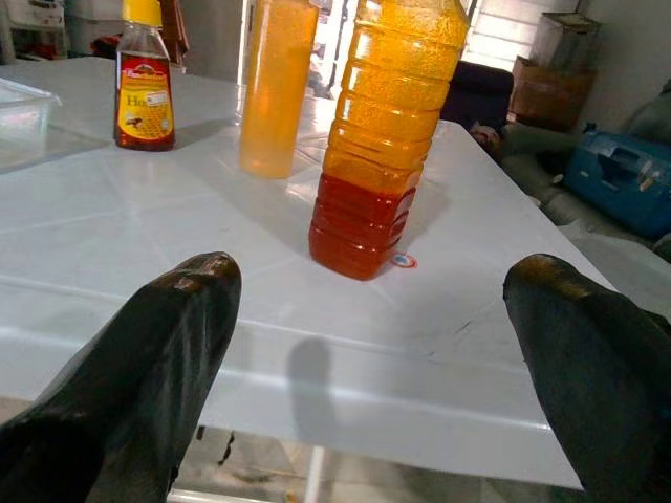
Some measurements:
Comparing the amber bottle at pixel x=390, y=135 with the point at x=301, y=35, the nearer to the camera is the amber bottle at pixel x=390, y=135.
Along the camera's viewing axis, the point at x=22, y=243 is 24.6 cm out.
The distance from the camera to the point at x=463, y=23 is 21.7 cm.
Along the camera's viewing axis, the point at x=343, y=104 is 24.4 cm out.
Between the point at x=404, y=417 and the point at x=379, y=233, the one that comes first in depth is the point at x=404, y=417.
